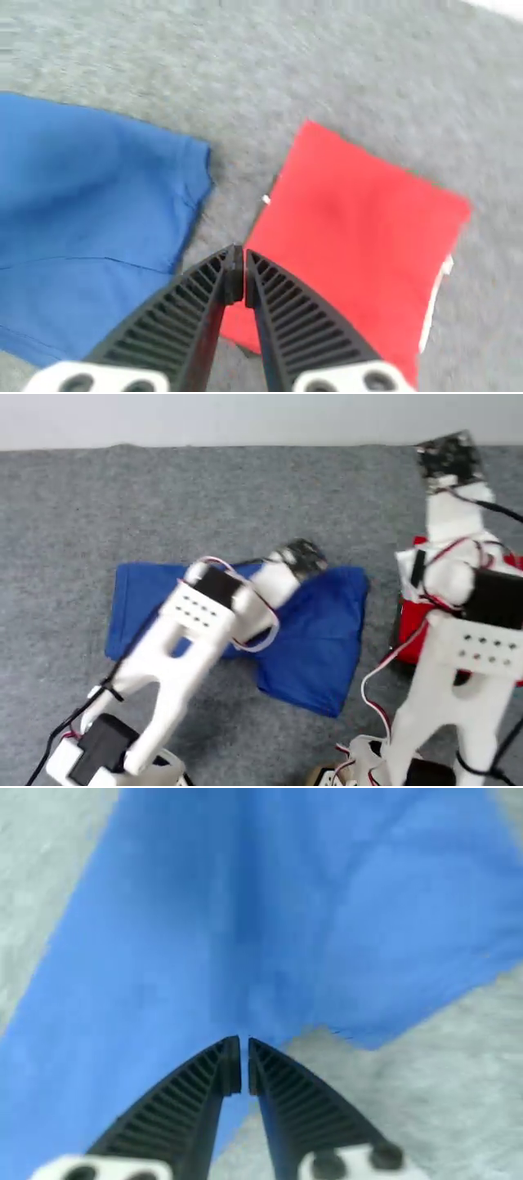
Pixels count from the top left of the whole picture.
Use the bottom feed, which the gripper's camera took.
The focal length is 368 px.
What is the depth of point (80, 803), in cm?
19.6
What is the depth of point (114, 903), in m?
0.204
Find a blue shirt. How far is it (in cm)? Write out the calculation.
Position in the image: (327, 911)
Edge pixels: (30, 984), (481, 984)
Apparent span = 481 - 30 = 451 px
True span ≈ 24.9 cm
Distance from the camera = focal length * true span / apparent span = 368 * 24.9 / 451 = 20.3 cm
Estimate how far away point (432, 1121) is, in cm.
20.4
